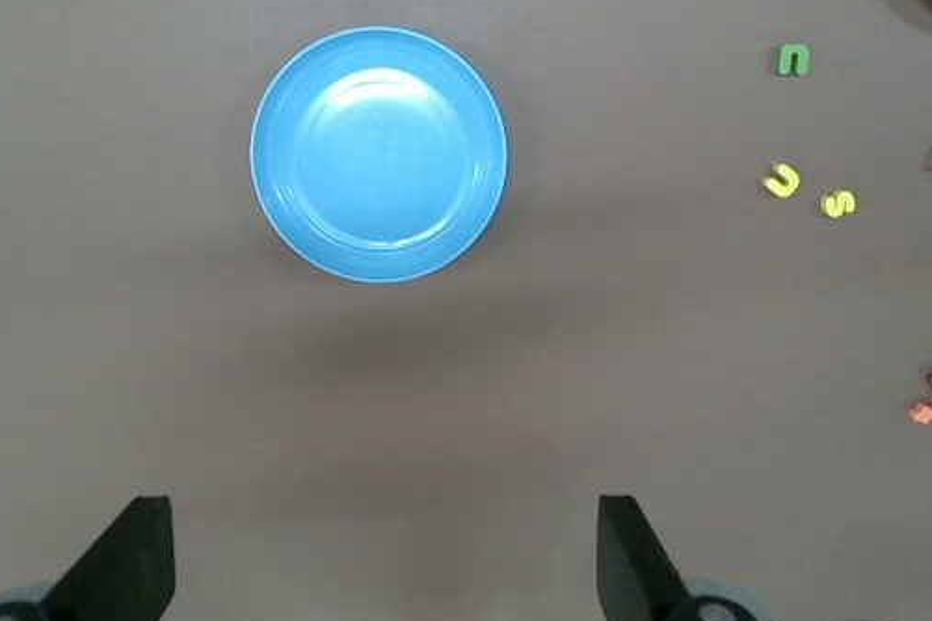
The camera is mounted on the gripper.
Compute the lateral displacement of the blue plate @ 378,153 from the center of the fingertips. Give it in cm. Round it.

Left 3cm

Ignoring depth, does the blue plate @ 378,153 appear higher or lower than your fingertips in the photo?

Higher

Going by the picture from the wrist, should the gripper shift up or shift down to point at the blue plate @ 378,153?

Up

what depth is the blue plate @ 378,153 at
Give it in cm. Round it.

About 57cm

